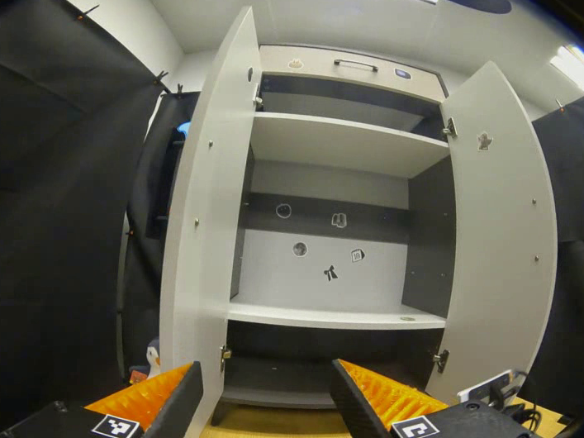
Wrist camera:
Checking: how far is the spot at [84, 350] from my camera right now (mm)? Roughly is fine.
=> 635
Give me the depth of the spot at [367, 106]. In mm, please. Roughly is fine.
=> 641
Give me the range from the camera to the spot at [83, 102]. In mm, please. Roughly is fine.
=> 625
Which has the lower depth value, the spot at [257, 253] or the spot at [440, 149]?
=> spot at [440, 149]
What distance separates the spot at [84, 350] from the spot at [367, 106] (mm)? Roughly is fine.
=> 1320
Is the spot at [424, 170] less than 300 millimeters away from where the picture was taken? (yes/no)
=> No.
Depth of the spot at [95, 266] from the viewer (mm)? Roughly is fine.
=> 771
Calculate the distance from the spot at [424, 170] to the spot at [95, 266]. In mm, please. Roughly is fine.
=> 1167
